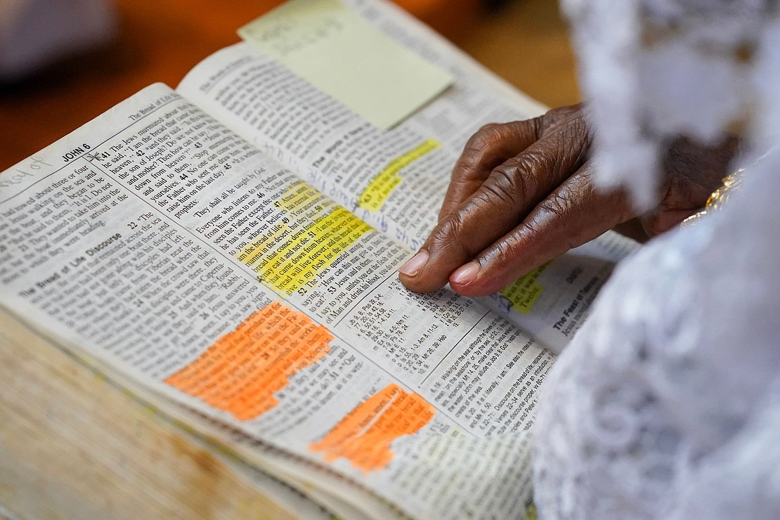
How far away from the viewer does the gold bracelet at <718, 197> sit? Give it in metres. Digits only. 0.45
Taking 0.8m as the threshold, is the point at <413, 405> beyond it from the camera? no
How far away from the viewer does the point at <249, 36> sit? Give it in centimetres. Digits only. 56
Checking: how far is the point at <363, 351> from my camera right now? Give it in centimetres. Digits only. 42
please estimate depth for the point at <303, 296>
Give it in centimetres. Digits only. 43
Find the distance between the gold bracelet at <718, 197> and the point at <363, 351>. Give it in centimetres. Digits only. 17
